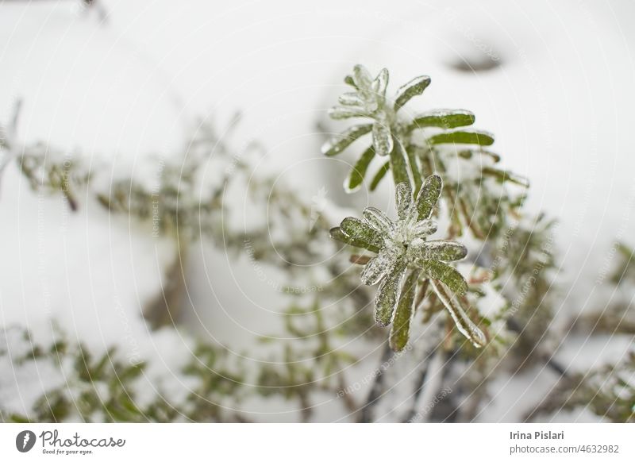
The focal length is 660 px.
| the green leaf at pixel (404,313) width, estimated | 0.4 centimetres |
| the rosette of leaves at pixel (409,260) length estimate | 4.5 centimetres |
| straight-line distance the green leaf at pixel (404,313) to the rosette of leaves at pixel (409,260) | 1.5 centimetres |
